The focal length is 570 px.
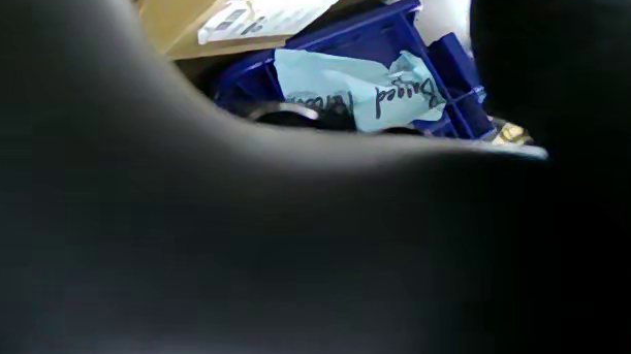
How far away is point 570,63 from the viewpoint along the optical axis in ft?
0.217

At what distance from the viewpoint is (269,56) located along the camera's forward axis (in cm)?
41.2

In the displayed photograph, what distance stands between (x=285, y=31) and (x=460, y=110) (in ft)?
0.651

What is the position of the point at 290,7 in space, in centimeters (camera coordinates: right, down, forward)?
(-1.3, -9.3, 30.0)

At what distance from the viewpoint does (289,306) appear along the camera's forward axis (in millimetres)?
55

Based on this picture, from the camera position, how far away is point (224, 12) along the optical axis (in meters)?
0.259

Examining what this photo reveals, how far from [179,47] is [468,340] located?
9.48 inches

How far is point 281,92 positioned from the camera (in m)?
0.420

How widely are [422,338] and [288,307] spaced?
0.014 metres

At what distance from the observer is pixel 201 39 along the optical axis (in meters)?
0.274

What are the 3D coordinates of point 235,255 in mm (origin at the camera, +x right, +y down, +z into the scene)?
(-8, 7, 56)

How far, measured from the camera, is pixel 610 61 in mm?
63

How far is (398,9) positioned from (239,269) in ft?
1.445

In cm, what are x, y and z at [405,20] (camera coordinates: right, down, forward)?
(7.8, -13.6, 47.2)

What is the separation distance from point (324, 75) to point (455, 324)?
0.396 m

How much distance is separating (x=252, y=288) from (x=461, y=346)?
0.021 m

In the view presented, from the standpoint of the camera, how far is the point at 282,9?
296 millimetres

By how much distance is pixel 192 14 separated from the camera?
0.253 metres
